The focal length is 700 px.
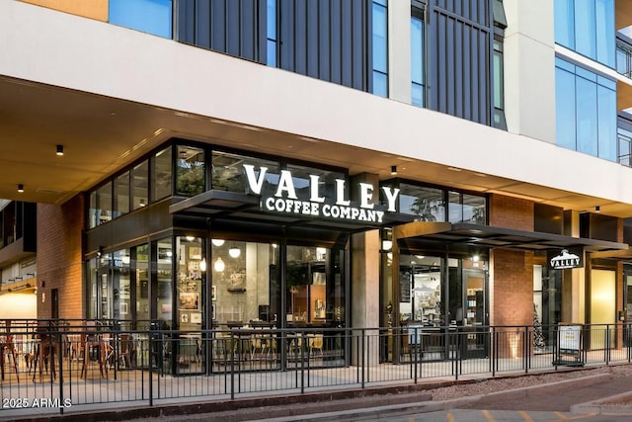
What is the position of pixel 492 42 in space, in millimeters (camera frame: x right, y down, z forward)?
(4857, -4653, 19188)

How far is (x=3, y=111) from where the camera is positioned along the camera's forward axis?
12477 mm

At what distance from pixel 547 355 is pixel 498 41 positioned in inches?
345

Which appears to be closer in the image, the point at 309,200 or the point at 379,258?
the point at 309,200

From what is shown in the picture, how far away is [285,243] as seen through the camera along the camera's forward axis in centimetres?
1634

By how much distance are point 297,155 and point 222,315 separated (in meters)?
3.98

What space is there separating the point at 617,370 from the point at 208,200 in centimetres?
1192

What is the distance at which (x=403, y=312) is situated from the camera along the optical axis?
18625 millimetres

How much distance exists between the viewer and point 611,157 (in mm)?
22938

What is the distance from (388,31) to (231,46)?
15.9 feet

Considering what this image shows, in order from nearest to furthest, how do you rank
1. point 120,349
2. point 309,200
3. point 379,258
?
point 120,349 → point 309,200 → point 379,258

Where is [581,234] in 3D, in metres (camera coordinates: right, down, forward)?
(9.29, 0.83, 24.39)

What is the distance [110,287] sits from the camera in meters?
18.2

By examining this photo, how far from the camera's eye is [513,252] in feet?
71.1

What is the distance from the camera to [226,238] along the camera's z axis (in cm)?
1535

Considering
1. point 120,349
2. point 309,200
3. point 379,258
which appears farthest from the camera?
point 379,258

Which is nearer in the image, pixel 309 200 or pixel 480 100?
pixel 309 200

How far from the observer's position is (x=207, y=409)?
11.0 metres

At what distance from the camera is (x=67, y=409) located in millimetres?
10234

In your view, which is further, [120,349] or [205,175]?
[205,175]

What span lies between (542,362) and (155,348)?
395 inches

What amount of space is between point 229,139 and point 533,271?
12.5 meters

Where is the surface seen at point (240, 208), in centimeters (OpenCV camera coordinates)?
(-149, -6, 1377)
